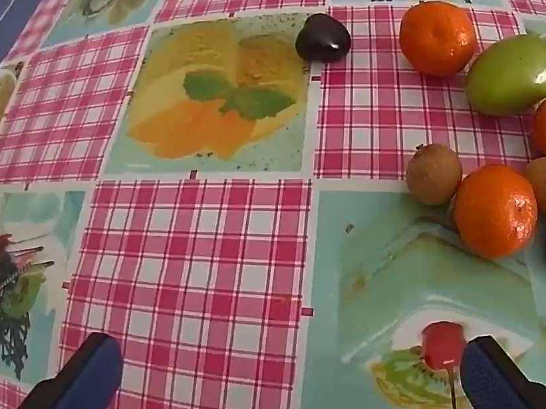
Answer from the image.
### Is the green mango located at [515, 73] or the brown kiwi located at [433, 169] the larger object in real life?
the green mango

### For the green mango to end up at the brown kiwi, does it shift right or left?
left

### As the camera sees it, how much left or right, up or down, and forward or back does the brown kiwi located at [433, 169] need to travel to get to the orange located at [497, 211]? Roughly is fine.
right 2 cm, down 2 cm, back 2 cm

